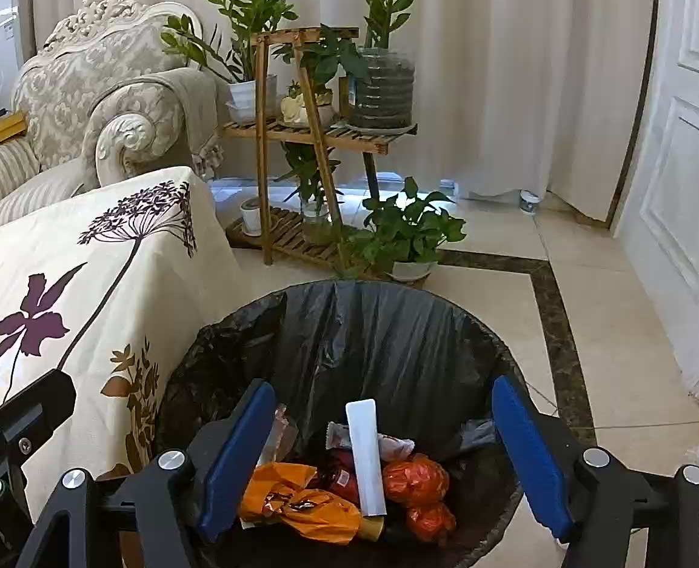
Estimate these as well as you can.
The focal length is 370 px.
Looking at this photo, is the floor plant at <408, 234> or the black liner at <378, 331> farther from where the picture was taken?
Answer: The more distant is the floor plant.
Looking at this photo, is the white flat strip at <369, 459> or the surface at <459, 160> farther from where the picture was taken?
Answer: The more distant is the surface at <459, 160>.
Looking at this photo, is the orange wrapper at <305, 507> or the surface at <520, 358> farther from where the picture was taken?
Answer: The more distant is the surface at <520, 358>.
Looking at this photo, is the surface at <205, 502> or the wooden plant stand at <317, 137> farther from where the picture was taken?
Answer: The more distant is the wooden plant stand at <317, 137>.
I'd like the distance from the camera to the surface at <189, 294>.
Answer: Roughly 11.8 in from the viewpoint.
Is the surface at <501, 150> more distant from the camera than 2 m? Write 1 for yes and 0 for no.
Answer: 0
